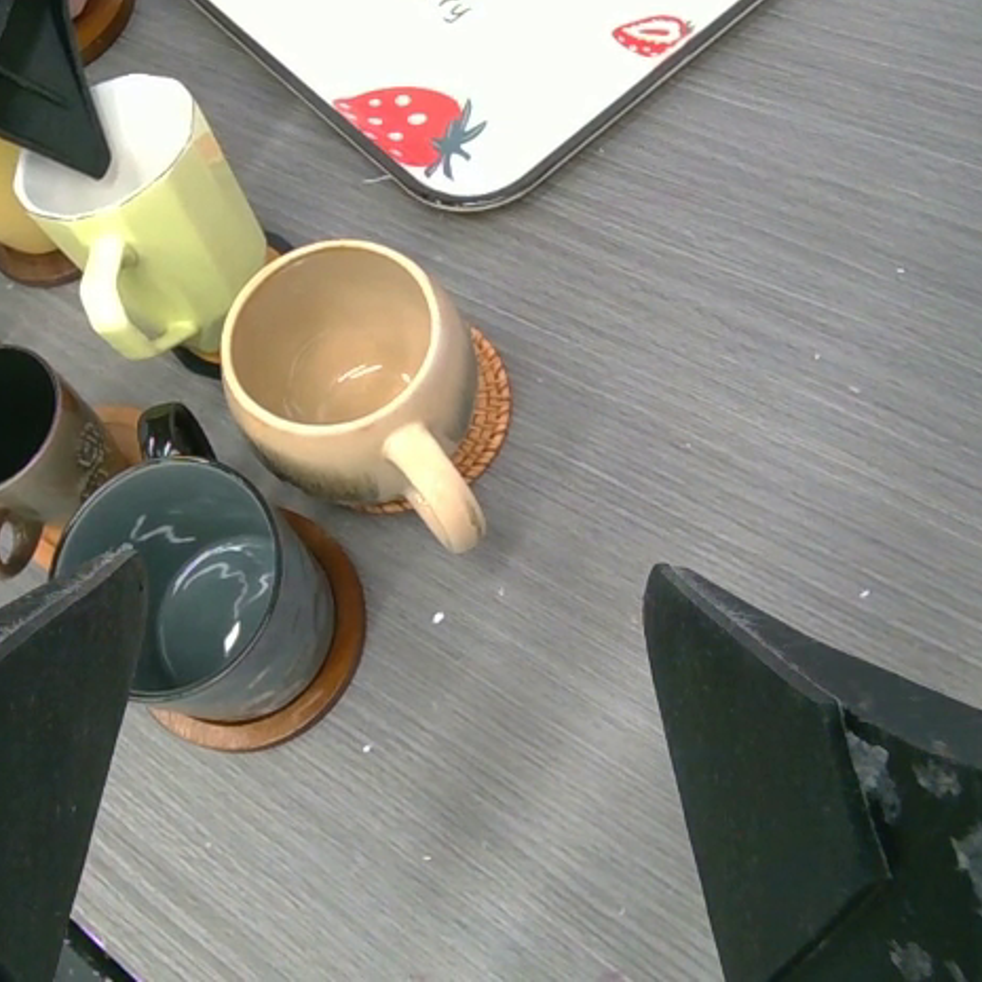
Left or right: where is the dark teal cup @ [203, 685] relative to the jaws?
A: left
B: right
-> A: left
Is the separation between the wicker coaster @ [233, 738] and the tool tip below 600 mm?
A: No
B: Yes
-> B: Yes
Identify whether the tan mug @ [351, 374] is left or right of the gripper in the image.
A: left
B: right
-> A: left
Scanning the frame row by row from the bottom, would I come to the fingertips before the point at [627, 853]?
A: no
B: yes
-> A: no
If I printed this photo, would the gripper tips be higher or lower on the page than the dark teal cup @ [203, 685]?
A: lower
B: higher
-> B: higher
